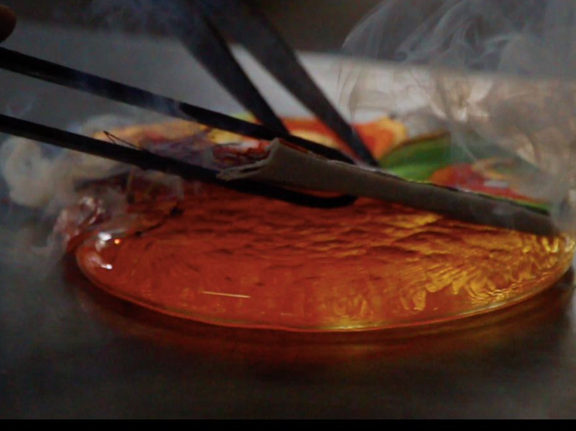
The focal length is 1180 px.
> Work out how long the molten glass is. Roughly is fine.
~22 cm.
